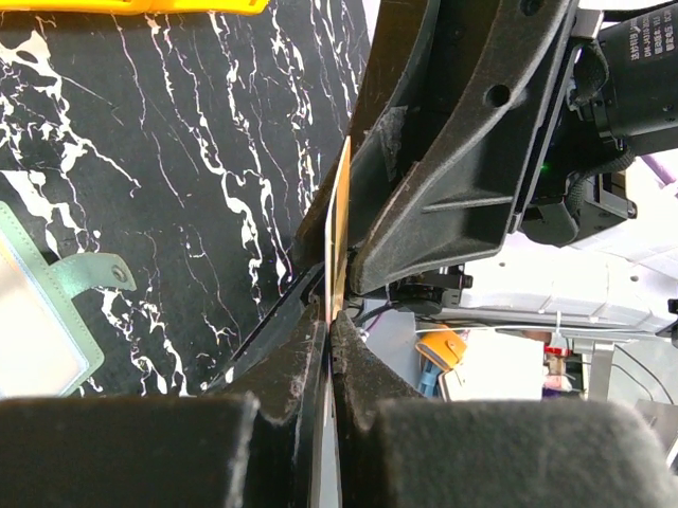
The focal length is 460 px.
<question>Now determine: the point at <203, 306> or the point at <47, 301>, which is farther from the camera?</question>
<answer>It would be the point at <203, 306>.</answer>
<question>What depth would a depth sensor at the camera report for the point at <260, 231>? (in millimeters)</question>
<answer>I'd say 404mm.</answer>
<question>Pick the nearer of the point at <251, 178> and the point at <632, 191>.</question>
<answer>Looks like the point at <632, 191>.</answer>
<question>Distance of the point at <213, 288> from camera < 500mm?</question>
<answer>yep</answer>
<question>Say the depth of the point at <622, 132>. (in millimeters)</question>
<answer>Roughly 230mm from the viewpoint.</answer>
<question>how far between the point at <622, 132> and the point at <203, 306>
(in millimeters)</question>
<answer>roughly 285mm</answer>
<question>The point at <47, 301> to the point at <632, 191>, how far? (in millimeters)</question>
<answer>Best guess: 359mm.</answer>
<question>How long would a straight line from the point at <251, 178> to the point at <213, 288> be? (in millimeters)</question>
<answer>Just about 103mm.</answer>
